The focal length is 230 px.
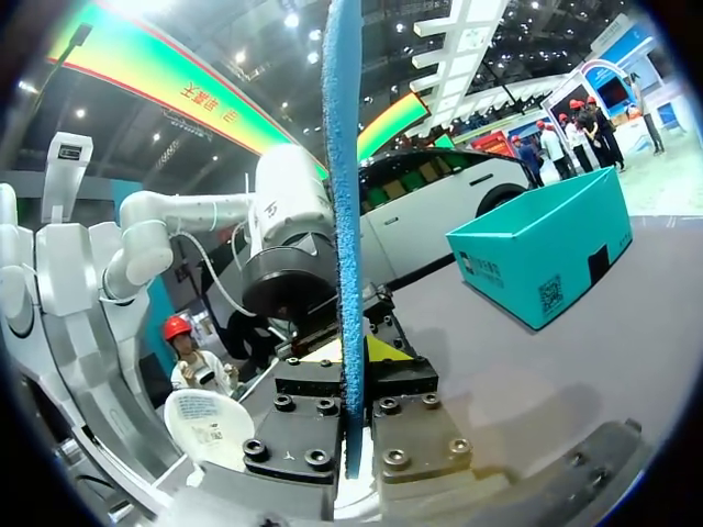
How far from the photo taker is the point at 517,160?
218.4 centimetres

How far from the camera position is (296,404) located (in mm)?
66

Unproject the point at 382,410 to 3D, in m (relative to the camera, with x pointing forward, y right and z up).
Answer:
(0.065, 0.010, -0.052)

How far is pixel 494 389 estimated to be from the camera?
19.4 centimetres

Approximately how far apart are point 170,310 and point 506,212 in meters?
2.495

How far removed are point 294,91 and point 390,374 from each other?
6335mm

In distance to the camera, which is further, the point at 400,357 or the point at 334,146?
the point at 400,357

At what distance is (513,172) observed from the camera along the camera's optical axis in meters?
2.198

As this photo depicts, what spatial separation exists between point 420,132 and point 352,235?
724.0 centimetres

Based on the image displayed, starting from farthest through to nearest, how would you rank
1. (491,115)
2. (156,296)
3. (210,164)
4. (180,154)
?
(491,115)
(210,164)
(180,154)
(156,296)

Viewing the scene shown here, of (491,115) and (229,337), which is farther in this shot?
(491,115)

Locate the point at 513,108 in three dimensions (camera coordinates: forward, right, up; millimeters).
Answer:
(5348, 5396, 4913)

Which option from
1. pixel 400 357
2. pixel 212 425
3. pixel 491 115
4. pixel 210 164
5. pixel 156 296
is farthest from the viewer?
pixel 491 115

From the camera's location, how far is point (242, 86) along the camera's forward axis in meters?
3.949

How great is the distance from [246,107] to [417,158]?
15.035 feet

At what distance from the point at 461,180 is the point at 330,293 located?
2.578 m

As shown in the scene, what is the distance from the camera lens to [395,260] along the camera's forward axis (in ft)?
8.280

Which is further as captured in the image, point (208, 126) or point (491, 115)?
point (491, 115)

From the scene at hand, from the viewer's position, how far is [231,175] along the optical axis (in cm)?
554.9

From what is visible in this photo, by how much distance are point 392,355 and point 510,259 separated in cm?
25.2

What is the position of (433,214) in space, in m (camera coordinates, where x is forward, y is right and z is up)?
(2.392, 0.854, 0.416)

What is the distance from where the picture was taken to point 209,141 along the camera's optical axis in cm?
444.5

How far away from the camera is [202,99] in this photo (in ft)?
12.121
